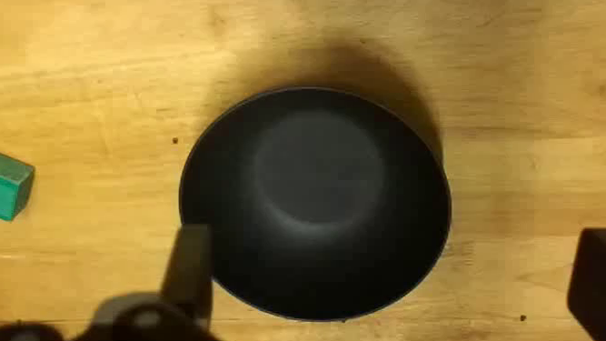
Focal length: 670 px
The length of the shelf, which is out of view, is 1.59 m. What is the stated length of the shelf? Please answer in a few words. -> 1.59 m
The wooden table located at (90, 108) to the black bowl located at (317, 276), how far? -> approximately 21.2cm
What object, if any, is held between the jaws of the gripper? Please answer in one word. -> Nothing
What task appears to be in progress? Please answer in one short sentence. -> The gripper appears to be positioned over a bowl, possibly to pick it up or to place something in it.
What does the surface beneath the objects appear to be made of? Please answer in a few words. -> Light-coloured wood
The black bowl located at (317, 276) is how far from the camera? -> approximately 50.2cm
